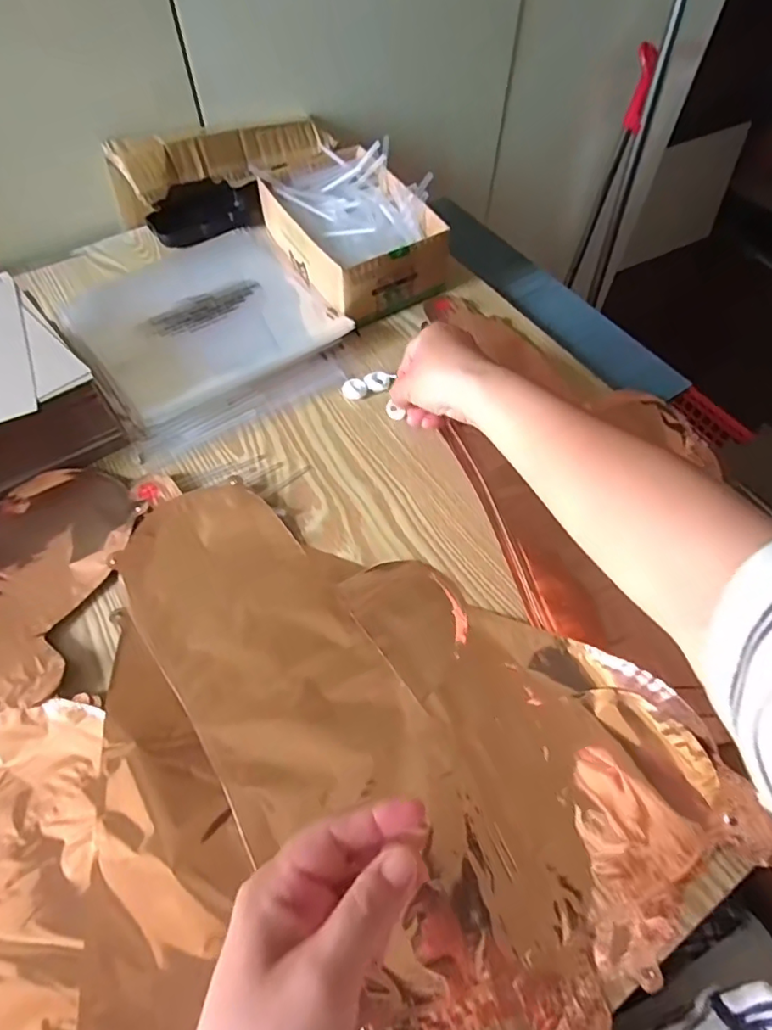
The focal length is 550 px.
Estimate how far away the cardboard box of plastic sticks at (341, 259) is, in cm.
58.3
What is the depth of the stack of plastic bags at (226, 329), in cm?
54.3
